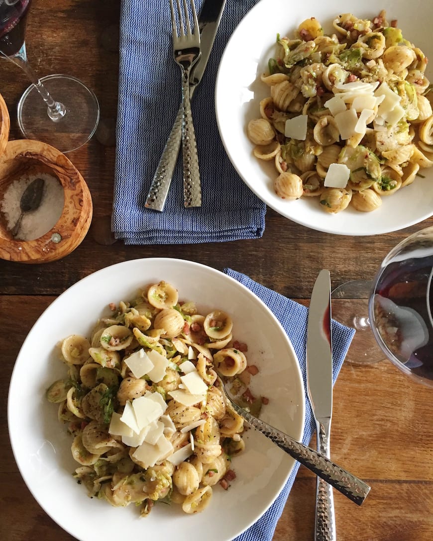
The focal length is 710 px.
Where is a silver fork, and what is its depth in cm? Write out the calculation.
Location: (302, 453)
Edges: (215, 383), (365, 497)
Apparent size = √((365 - 215)² + (497 - 383)²) = 188 px
Physical size ≈ 13.8 cm
Depth = focal length × physical size / apparent size = 710 × 13.8 / 188 = 52.1 cm
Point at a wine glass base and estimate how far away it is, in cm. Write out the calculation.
Location: (356, 320)
Edges: (346, 282), (368, 363)
Apparent size = √((368 - 346)² + (363 - 282)²) = 84 px
Physical size ≈ 7.2 cm
Depth = focal length × physical size / apparent size = 710 × 7.2 / 84 = 60.9 cm
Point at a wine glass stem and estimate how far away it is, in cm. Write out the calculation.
Location: (45, 95)
Edges: (17, 52), (60, 118)
Apparent size = √((60 - 17)² + (118 - 52)²) = 79 px
Physical size ≈ 6.5 cm
Depth = focal length × physical size / apparent size = 710 × 6.5 / 79 = 58.4 cm
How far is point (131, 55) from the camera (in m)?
0.613
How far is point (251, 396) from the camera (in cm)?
57.4
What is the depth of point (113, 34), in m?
0.627
